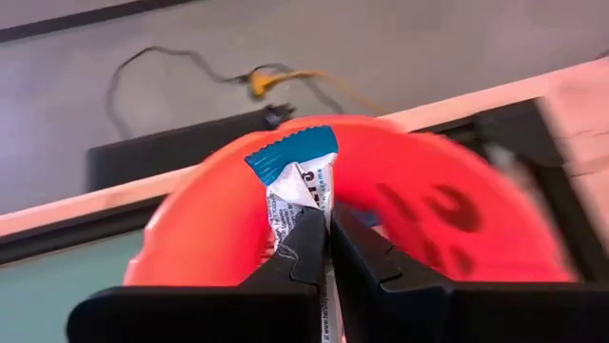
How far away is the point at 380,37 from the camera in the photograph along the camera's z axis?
128.8cm

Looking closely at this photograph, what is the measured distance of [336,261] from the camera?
0.092m

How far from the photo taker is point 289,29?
1.306 m

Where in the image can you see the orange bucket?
(447,229)

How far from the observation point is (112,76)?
1270 millimetres

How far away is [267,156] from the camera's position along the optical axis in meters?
0.111

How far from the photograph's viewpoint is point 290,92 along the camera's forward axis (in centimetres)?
122.8

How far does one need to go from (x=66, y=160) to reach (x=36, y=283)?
1.156 metres

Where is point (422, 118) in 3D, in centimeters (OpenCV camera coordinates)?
(10.7, -4.7, 27.7)

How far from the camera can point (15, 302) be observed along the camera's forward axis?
0.260 metres

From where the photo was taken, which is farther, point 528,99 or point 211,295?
point 528,99

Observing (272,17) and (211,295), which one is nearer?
(211,295)

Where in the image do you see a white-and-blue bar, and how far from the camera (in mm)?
[297,186], 105 mm

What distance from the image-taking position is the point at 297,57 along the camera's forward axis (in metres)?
1.269

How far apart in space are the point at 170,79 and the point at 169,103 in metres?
0.108

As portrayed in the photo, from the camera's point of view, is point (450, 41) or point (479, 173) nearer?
point (479, 173)

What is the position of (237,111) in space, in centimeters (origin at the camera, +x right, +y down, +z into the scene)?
(-25.6, -23.2, 120.8)

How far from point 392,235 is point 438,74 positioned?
1.196 metres

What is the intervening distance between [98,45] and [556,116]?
1593mm
